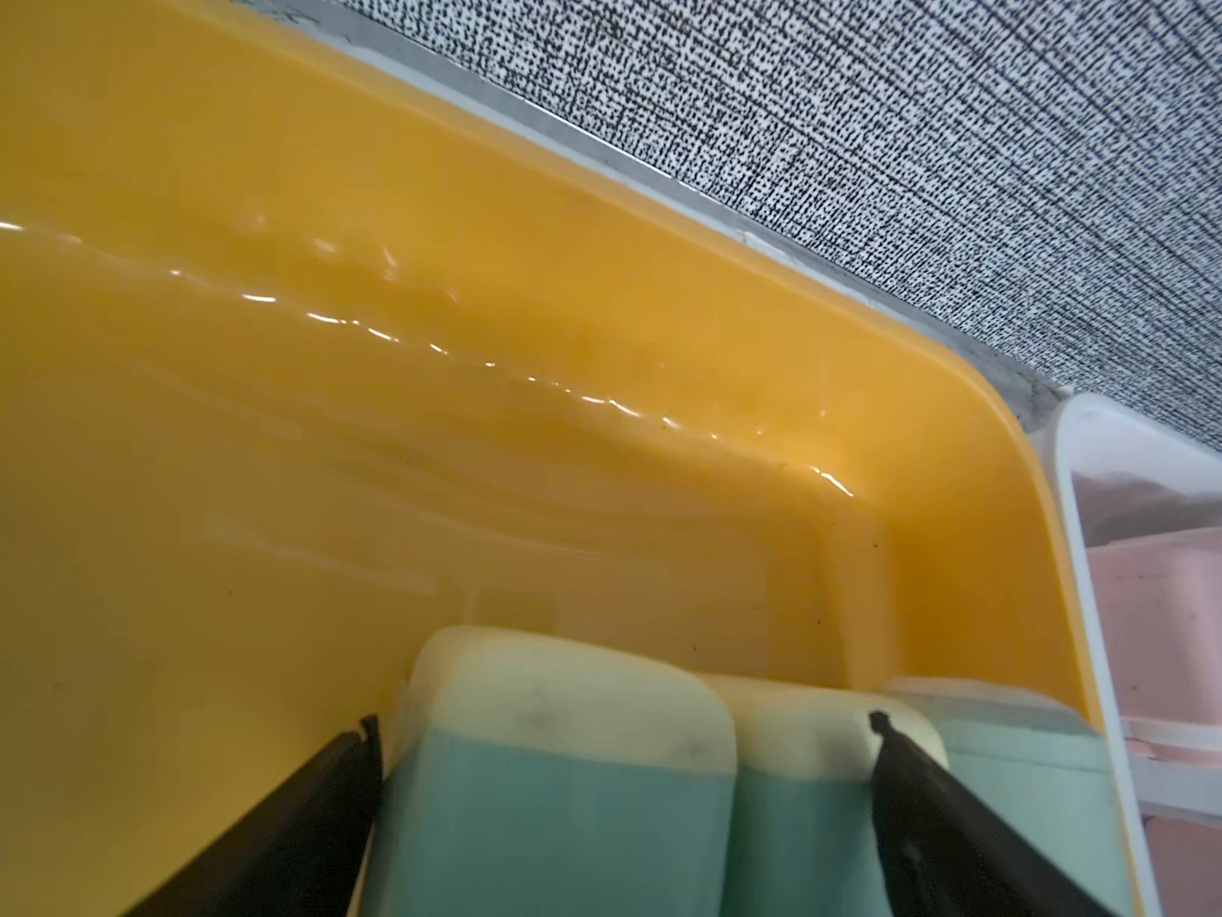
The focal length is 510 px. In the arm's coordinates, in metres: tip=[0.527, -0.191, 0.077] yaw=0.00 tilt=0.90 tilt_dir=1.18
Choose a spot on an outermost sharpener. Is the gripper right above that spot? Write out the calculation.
Outermost sharpener: at (554, 794)
Spot straight below the gripper: (612, 756)
Offset right in the image ≈ -0.017 m
Offset up in the image ≈ -0.001 m
Image right, in the arm's axes = (cos(yaw), sin(yaw)) = (cos(0.00), sin(0.00)) = (1.000, 0.000)
Image up, in the arm's axes = (-sin(yaw), cos(yaw)) = (0.000, 1.000)
Move = offset right * image right + offset up * image up = -0.017 * (1.000, 0.000) + (-0.001) * (0.000, 1.000) = (-0.017, -0.001) m
Target = tip + move = (0.527, -0.191) + (-0.017, -0.001) = (0.510, -0.192) m
Distance to move = sqrt((-0.017)^2 + (-0.001)^2) = 0.017 m
Lined up (within 0.02 m)? 0.017 < 0.02, so yes
